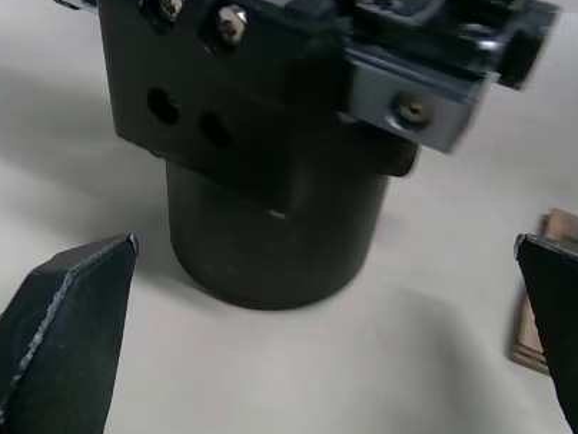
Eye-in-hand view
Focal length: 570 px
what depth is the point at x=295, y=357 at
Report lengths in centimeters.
12

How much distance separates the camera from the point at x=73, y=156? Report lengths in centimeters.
15

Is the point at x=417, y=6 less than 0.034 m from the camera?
no

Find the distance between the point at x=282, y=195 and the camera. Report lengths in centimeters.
8

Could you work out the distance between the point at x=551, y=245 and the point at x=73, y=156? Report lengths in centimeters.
12

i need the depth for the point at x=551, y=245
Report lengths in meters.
0.09

